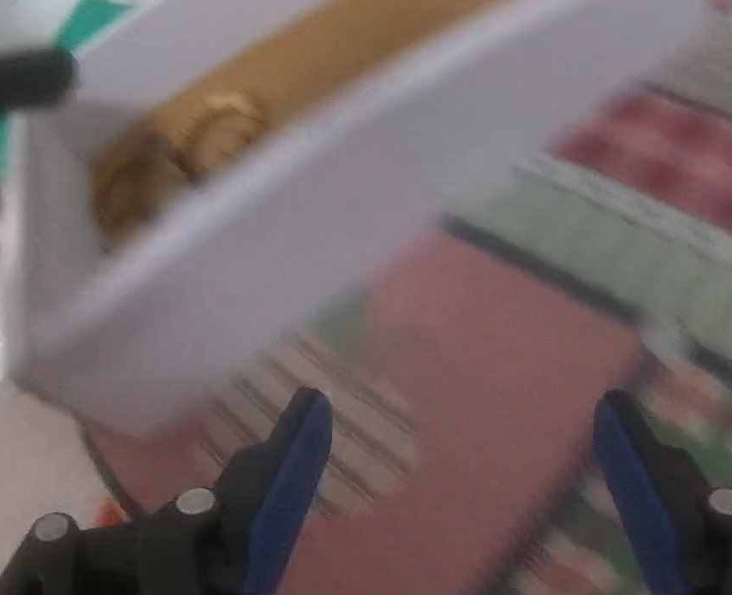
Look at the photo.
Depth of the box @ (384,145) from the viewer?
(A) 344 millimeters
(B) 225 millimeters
B

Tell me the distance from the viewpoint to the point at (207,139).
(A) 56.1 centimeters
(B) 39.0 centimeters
B

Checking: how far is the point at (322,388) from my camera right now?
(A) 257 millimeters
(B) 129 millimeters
A

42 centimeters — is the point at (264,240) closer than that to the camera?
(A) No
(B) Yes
B

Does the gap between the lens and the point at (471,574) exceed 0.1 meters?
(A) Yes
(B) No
A

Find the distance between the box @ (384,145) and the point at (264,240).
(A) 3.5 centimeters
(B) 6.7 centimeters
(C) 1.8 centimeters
B

